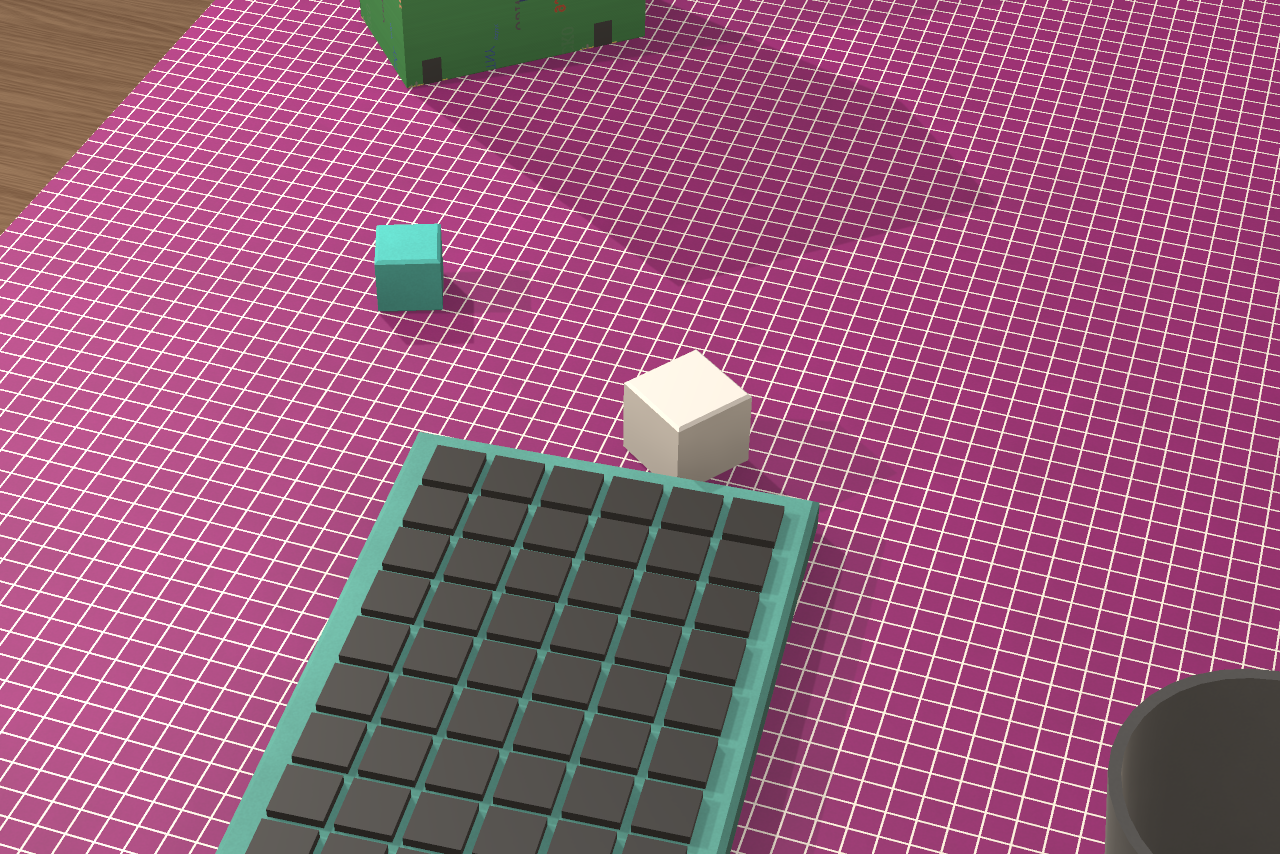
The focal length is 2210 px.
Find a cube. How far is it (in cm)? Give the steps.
Position in the image: (687, 419)
Opposite edges: (661, 366), (712, 476)
Size in the image = √((712 − 661)² + (476 − 366)²) = 121 px
Actual size ≈ 3.9 cm
Distance = focal length × actual size / size in the image = 2210 × 3.9 / 121 = 71.2 cm
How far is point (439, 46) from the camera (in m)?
0.869
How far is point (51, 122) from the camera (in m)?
2.231
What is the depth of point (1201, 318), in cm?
77.4
